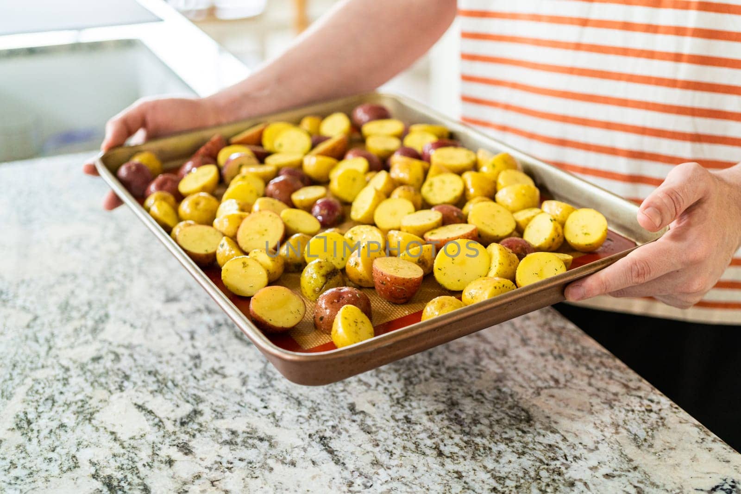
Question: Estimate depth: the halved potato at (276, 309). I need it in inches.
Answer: About 31.3 in

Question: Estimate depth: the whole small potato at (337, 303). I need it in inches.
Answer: About 31.4 in

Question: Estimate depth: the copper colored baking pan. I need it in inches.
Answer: About 32.2 in

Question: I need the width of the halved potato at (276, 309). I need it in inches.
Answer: About 1.4 in

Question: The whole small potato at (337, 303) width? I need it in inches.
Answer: About 1.7 in

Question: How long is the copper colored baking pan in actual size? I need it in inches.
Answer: About 16.5 in

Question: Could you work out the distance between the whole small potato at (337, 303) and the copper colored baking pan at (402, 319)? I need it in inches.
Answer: About 2.2 in

